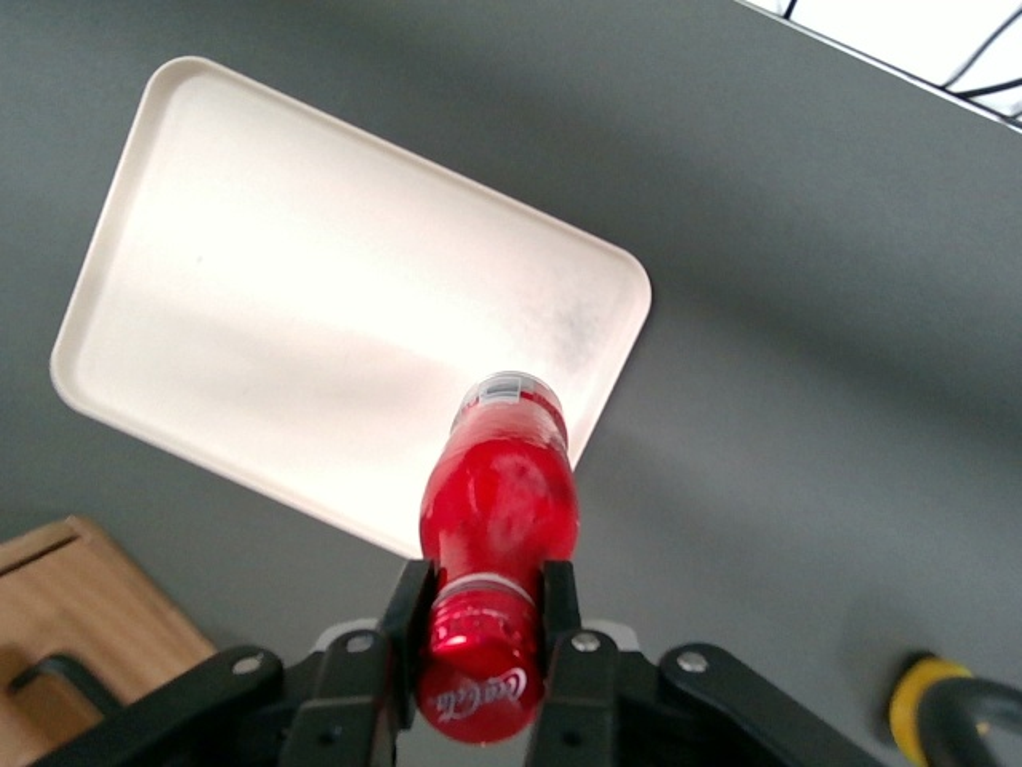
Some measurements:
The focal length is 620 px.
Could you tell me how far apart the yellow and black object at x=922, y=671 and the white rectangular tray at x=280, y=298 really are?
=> 0.56 metres
